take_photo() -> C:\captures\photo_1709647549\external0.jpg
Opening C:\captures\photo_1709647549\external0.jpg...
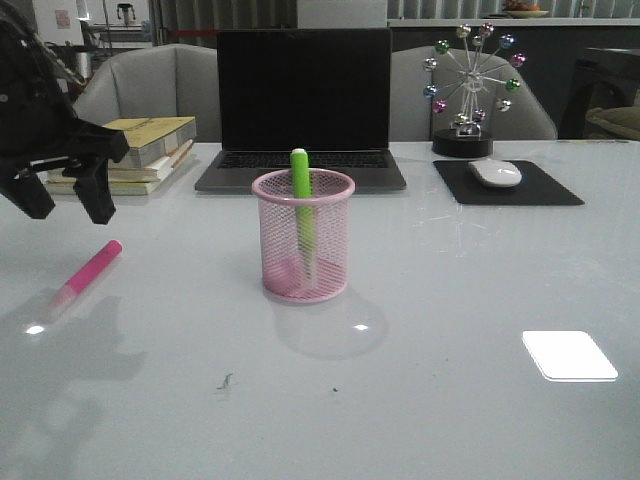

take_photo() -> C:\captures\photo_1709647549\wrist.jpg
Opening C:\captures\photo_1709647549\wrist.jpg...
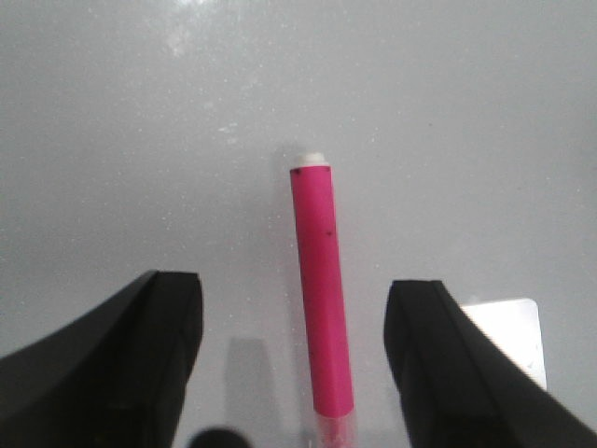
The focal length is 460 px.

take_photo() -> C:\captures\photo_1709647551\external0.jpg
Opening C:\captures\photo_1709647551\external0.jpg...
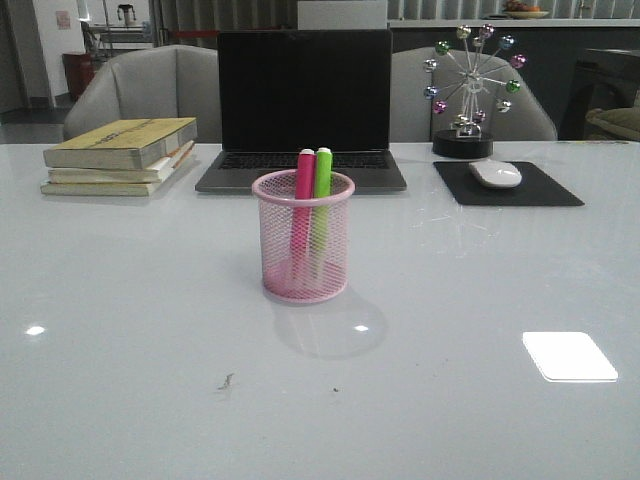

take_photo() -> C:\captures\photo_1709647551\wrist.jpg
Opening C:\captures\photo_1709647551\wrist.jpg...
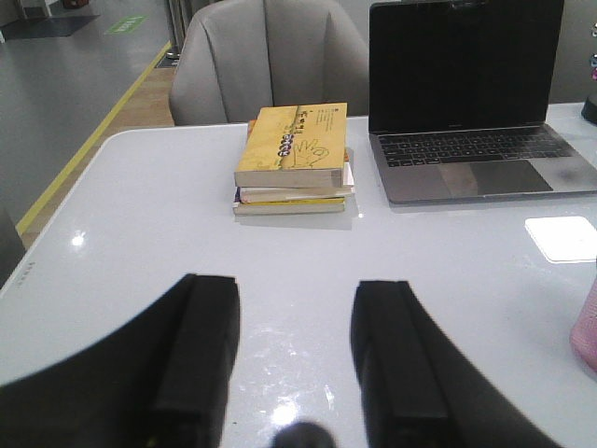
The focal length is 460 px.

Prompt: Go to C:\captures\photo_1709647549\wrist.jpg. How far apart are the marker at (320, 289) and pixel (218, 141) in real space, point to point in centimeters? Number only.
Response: 6.9

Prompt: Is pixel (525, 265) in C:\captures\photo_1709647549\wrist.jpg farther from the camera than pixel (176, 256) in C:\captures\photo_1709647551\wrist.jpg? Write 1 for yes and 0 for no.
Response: 0

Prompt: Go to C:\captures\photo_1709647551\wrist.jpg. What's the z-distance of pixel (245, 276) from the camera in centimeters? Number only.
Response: 53.0

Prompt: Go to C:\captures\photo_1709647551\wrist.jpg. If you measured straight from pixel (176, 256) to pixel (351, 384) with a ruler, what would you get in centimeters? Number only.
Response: 27.0

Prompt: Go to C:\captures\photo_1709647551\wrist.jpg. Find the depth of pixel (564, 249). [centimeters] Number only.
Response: 53.8

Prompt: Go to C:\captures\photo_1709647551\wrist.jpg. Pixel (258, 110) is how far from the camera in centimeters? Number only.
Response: 113.3

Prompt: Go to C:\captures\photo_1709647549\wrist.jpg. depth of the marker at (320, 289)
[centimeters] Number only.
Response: 16.3

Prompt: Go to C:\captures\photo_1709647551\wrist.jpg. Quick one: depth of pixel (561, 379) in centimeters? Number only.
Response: 40.4

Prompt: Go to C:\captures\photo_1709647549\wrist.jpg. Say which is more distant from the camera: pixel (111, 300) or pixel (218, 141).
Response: pixel (218, 141)

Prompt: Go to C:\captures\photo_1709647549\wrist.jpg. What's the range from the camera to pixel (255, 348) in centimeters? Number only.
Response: 17.7

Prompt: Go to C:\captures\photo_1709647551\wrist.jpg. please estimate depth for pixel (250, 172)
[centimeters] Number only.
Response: 60.4

